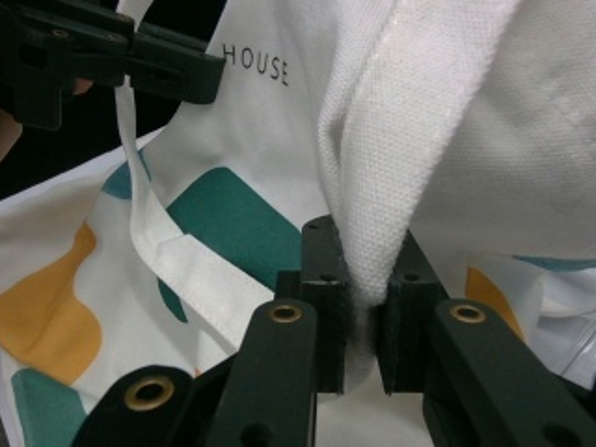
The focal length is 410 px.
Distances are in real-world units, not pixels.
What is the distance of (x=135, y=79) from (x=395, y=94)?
154 millimetres

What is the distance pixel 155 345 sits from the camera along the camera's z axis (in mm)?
236

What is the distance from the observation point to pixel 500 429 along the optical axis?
0.05 meters

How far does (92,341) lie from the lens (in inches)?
9.74

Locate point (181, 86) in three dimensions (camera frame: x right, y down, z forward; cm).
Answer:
(-5.5, -6.6, 19.6)

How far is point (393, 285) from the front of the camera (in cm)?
7.7

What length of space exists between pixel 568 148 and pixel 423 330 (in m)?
0.07

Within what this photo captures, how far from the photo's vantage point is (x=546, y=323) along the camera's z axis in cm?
22.8

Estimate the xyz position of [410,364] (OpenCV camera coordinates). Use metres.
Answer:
(0.022, 0.027, 0.077)

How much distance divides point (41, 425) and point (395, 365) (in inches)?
9.23

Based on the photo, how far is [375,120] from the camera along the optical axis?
7.9 centimetres

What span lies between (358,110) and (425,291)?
0.124ft

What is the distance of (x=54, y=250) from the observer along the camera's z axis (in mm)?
316

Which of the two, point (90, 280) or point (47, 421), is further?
point (90, 280)

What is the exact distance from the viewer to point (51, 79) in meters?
0.17

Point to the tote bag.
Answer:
[554,140]

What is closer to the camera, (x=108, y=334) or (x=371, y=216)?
(x=371, y=216)

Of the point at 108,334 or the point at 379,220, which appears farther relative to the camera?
the point at 108,334
